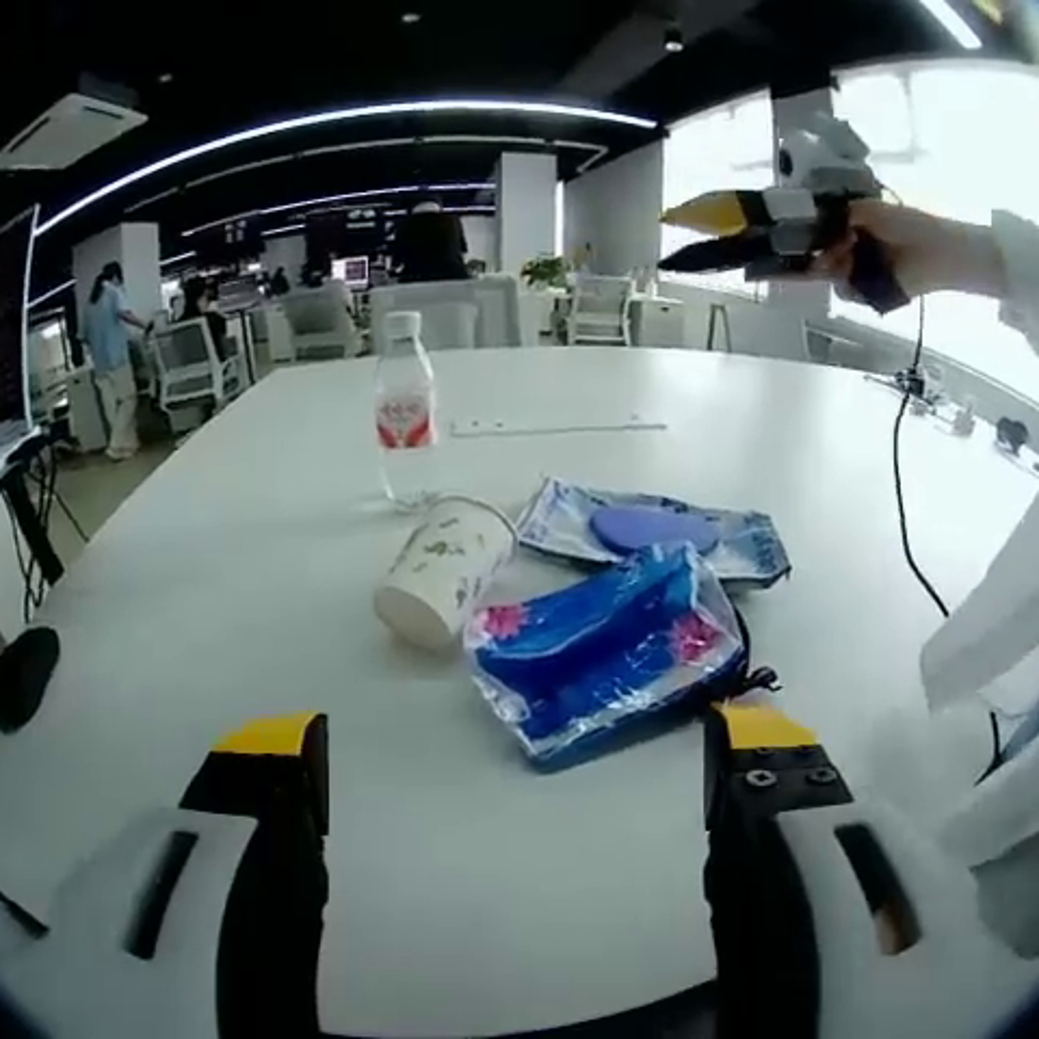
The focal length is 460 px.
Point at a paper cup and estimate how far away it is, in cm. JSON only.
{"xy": [438, 574], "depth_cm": 24.7}
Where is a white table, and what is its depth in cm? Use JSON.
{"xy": [200, 585], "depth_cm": 30.9}
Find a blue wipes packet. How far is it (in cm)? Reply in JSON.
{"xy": [602, 656], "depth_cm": 23.1}
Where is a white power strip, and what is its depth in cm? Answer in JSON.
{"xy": [537, 427], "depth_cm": 59.6}
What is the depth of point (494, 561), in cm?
27.4
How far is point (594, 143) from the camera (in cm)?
408.4
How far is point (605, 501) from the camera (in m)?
0.41
